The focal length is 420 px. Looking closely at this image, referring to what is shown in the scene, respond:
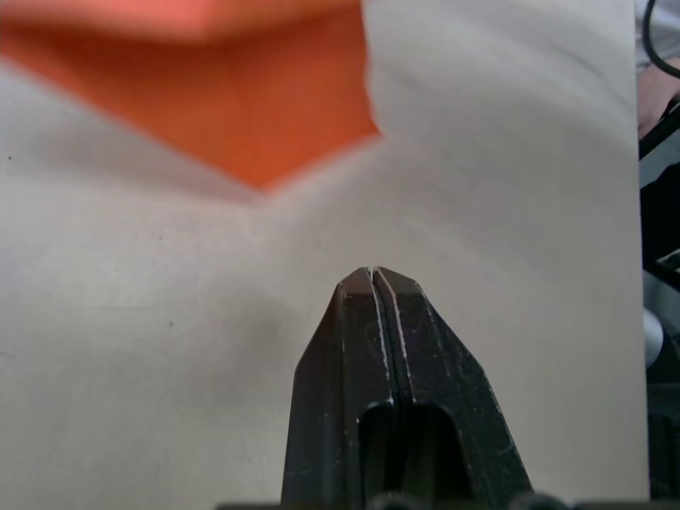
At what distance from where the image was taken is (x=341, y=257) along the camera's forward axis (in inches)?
6.68

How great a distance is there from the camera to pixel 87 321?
131 millimetres

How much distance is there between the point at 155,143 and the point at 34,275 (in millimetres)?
70

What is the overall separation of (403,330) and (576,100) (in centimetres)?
30.3

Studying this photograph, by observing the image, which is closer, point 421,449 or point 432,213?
point 421,449

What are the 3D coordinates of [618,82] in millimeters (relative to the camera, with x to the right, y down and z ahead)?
(224, -137, 329)

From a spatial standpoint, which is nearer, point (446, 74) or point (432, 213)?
point (432, 213)

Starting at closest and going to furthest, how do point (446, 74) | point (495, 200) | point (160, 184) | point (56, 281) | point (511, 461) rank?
point (511, 461)
point (56, 281)
point (160, 184)
point (495, 200)
point (446, 74)

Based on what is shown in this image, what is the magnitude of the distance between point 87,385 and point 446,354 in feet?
0.357

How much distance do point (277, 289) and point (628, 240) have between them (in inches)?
7.54

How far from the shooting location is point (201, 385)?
0.129m

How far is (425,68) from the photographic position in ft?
0.862

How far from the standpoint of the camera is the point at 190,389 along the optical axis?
128mm

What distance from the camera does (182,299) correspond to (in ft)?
0.469

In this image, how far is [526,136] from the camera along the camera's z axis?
0.829 feet

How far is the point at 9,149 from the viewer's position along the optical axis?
0.516 feet

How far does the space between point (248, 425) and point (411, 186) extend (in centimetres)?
13.0

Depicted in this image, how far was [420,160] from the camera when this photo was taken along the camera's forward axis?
214mm

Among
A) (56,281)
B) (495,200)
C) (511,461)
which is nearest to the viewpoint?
(511,461)

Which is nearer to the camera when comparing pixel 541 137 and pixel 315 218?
pixel 315 218

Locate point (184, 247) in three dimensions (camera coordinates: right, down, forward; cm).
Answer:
(-5.7, -0.2, 15.4)

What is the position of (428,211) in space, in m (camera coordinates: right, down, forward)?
(0.041, -0.020, 0.196)

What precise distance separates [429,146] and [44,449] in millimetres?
203
